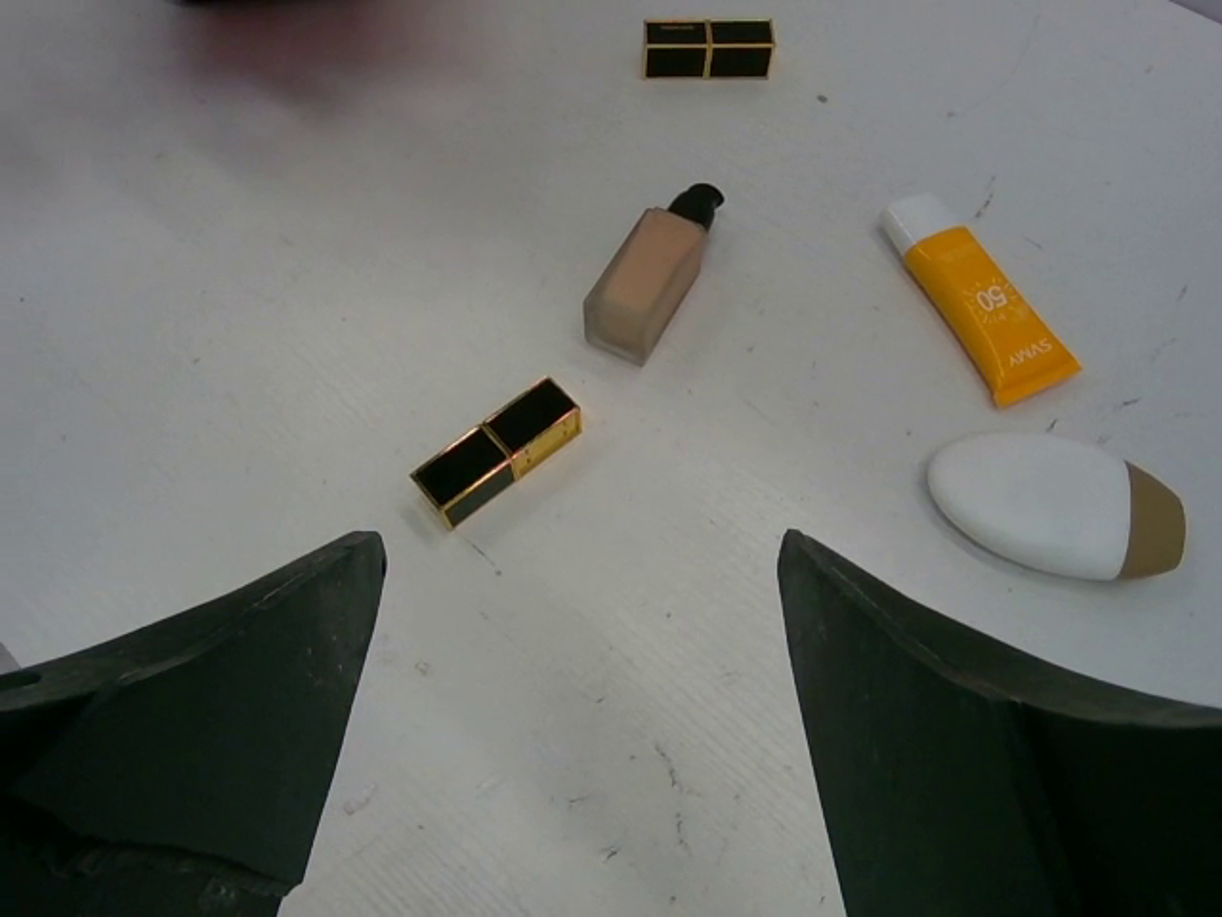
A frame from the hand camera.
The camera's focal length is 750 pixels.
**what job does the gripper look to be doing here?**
Picking up or sorting cosmetics

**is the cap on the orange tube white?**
Yes, the orange tube has a white cap.

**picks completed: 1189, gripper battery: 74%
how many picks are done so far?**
1189 picks have been completed.

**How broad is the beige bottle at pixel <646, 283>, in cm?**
about 3.8 cm

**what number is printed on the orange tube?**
The number 50

